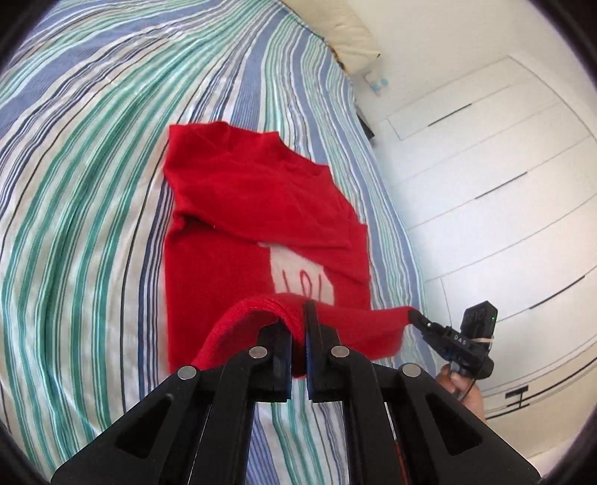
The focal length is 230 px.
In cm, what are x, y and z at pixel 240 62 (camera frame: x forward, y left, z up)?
(46.4, 15.0, 50.3)

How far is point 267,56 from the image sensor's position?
2.127ft

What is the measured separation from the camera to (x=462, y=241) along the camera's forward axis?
1.225 metres

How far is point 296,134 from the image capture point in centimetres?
44.4

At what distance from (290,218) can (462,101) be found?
2141mm

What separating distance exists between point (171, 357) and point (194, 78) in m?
0.396

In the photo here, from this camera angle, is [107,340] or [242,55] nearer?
[107,340]

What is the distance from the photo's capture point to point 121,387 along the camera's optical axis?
106mm

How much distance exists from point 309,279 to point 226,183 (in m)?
0.160

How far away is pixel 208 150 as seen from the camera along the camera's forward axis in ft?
0.813

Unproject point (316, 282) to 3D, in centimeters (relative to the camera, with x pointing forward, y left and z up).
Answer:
(31.1, -2.9, -4.8)

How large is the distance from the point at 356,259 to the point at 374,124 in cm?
208.9

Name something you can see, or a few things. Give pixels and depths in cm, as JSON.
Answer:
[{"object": "red sweater", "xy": [231, 208], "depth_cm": 24.4}]

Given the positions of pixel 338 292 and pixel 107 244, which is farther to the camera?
pixel 338 292

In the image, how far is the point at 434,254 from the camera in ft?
4.446

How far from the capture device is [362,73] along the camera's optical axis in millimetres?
1444

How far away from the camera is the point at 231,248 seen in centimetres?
22.8

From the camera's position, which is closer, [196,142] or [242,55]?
[196,142]
